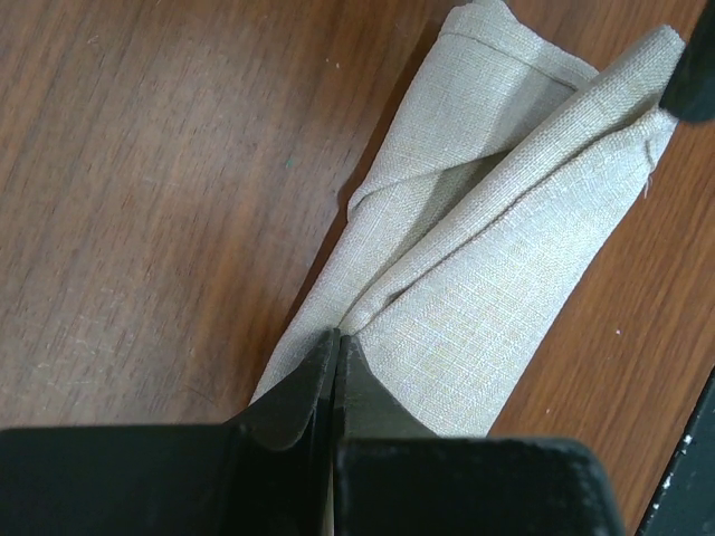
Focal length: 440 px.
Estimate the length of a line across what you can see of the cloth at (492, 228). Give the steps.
Real size ≈ 8.3 cm
Edges: (373, 166), (581, 275)
Size in the image = sqrt((581 - 373)^2 + (275 - 166)^2) = 235 px
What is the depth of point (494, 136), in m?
0.141
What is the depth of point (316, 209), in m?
0.149
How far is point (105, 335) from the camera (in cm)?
13.4
